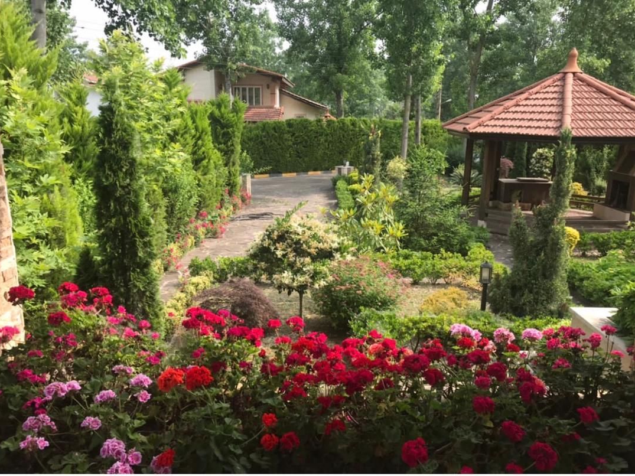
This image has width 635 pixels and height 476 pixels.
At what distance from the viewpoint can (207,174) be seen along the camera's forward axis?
12686mm

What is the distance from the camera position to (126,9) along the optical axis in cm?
1547

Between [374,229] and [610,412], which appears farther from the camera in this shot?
[374,229]

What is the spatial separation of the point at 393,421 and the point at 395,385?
266 mm

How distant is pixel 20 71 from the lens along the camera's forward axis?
5.90m

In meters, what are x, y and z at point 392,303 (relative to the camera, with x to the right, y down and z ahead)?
(1.02, 0.90, 6.79)

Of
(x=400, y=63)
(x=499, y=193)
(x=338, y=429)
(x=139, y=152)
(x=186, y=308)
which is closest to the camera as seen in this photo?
(x=338, y=429)

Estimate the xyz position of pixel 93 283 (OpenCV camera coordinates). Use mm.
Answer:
(-2712, 555, 6030)

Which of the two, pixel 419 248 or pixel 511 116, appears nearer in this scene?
pixel 419 248

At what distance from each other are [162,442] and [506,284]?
16.7 feet

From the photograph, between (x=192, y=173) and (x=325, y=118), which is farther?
(x=325, y=118)

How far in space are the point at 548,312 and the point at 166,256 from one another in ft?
21.3

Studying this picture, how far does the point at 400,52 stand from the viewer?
20.0 metres

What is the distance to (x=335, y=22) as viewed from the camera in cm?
3344

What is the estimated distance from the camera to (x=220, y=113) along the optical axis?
1457 cm

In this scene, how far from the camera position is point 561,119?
1192 cm

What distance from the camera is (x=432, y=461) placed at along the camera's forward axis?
2.58 metres

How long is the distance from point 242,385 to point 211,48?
31.8 m

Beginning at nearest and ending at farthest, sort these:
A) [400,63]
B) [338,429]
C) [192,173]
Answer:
1. [338,429]
2. [192,173]
3. [400,63]

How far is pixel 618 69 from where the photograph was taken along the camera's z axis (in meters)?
22.4

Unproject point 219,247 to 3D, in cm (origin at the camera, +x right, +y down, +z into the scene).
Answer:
(-220, 22, 1116)

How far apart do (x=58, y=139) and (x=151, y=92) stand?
3.24 metres

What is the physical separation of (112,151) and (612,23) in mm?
23686
